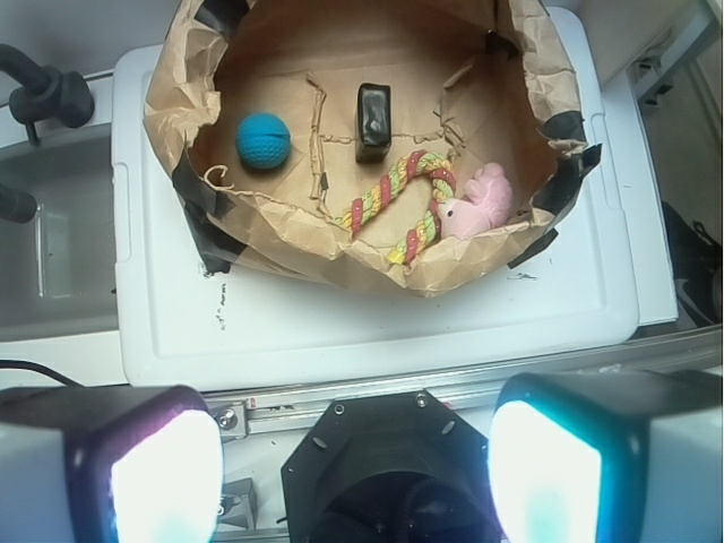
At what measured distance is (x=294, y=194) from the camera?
0.294m

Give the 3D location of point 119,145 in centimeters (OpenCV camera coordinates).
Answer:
(-19.0, -11.2, 30.5)

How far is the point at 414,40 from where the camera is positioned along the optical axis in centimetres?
29.8

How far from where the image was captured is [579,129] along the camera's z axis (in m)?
0.192

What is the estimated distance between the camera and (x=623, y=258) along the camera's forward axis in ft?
0.965

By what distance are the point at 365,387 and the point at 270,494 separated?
111mm

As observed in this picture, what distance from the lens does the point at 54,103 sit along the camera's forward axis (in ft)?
0.937

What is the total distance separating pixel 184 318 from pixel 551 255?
0.297 m

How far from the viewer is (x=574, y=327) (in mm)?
290

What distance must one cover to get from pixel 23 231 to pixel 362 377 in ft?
1.088

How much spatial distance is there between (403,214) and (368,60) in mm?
133

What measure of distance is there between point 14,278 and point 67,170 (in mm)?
110

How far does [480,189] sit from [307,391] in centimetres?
20.1

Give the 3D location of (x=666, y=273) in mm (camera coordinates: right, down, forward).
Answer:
(274, -3, 295)

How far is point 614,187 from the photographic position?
29.9 cm

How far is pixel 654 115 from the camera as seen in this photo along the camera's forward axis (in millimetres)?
313

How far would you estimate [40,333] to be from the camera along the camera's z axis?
310 millimetres

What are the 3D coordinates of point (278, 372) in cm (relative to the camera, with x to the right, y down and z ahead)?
(-5.0, 7.4, 28.7)
